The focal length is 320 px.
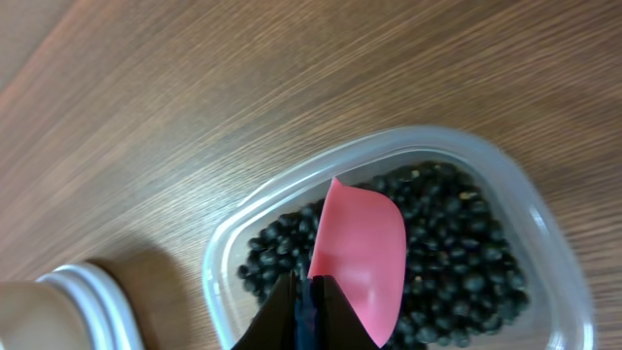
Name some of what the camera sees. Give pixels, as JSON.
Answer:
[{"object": "pink scoop", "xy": [360, 253]}, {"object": "clear tub", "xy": [544, 243]}]

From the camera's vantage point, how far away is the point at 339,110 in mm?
210

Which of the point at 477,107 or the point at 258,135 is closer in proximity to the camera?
the point at 477,107

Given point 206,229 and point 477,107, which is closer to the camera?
point 477,107

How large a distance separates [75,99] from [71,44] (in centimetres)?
5.9

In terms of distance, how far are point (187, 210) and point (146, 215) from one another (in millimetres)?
53

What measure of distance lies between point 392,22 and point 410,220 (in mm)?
121

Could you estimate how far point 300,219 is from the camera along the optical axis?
172mm

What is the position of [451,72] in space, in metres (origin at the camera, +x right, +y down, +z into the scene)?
(0.083, -0.059, 0.180)

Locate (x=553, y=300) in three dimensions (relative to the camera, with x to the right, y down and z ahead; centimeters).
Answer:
(12.9, 6.7, 16.4)

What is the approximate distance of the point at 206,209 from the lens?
0.26m

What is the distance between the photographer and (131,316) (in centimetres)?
29.9

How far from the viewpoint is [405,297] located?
0.537ft

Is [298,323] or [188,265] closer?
[298,323]

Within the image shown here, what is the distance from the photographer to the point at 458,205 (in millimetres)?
151

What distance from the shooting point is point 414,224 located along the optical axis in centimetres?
16.6

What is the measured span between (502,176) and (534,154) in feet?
0.25

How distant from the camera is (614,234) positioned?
152 mm
